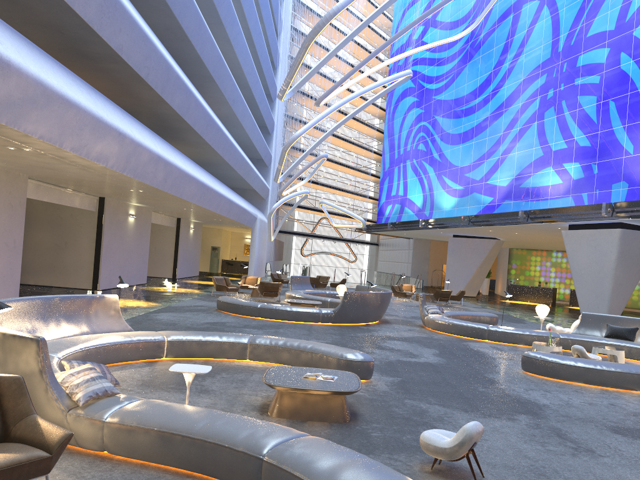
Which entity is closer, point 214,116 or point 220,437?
point 220,437

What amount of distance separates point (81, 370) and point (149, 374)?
9.72 feet

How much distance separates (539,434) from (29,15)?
43.2ft

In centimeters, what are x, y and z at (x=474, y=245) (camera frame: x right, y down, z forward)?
(1033, -91, 3698)

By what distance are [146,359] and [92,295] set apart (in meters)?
1.33

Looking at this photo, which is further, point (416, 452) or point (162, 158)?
point (162, 158)

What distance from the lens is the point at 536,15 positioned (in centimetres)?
2799

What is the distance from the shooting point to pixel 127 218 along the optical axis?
22.7m

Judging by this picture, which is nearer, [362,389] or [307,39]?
[362,389]

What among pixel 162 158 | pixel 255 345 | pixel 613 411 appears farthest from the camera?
pixel 162 158

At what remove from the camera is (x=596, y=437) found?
6544 mm

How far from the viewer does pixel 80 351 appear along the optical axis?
297 inches

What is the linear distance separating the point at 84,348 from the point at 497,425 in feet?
18.2

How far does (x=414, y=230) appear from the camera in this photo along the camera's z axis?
39.0 meters

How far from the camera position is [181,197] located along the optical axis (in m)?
18.4

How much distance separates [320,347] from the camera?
8955 mm

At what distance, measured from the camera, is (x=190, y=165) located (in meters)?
19.1

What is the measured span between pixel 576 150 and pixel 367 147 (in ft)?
124

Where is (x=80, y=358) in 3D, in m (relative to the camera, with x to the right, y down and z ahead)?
(-3.26, 1.35, 7.53)

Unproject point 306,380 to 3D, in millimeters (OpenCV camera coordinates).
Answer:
(-160, 1449, 6611)

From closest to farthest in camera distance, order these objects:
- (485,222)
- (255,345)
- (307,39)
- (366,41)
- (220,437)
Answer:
(220,437)
(255,345)
(307,39)
(485,222)
(366,41)

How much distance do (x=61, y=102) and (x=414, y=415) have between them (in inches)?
296

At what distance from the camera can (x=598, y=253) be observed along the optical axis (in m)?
23.1
